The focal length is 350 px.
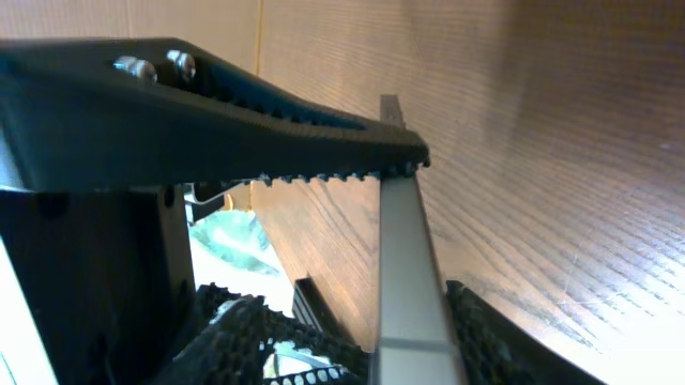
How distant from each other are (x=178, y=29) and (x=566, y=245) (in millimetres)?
663

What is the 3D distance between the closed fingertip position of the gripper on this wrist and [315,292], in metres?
0.40

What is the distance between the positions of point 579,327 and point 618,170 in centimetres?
8.1

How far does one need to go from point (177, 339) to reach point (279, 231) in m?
0.49

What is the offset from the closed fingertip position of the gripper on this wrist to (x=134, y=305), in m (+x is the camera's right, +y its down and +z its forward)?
(-0.061, -0.001, 0.008)

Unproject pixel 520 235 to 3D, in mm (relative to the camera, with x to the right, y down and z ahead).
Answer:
(105, 26, 200)

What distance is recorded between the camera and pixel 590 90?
162 millimetres

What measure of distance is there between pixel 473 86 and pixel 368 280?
0.701 ft

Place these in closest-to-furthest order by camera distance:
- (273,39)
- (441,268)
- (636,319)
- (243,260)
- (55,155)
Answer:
1. (55,155)
2. (636,319)
3. (441,268)
4. (273,39)
5. (243,260)

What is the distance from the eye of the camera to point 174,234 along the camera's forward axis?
0.395 ft

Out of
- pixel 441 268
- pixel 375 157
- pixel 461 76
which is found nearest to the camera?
pixel 375 157

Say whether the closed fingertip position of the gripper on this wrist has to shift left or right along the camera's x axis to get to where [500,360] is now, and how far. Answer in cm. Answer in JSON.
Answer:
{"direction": "right", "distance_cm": 2.9}

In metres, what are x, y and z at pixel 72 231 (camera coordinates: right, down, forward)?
(-0.055, 0.008, 0.071)

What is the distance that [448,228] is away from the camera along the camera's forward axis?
0.25 metres

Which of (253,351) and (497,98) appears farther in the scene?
(497,98)

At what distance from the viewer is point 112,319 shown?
0.09 m

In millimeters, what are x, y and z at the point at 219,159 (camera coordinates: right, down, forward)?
(-21, -5, 60)

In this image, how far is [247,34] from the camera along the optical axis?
2.139 feet

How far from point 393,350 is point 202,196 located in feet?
0.44

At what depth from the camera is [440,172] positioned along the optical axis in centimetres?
25.5

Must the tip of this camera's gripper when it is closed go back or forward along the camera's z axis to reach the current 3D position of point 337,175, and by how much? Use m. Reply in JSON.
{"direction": "back", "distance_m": 0.023}

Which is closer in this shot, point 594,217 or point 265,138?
point 265,138

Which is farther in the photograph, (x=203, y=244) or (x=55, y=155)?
(x=203, y=244)

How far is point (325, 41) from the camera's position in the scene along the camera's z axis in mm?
411

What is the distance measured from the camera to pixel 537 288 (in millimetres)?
192

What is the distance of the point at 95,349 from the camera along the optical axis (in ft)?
0.27

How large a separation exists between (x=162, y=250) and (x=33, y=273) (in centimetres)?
5.0
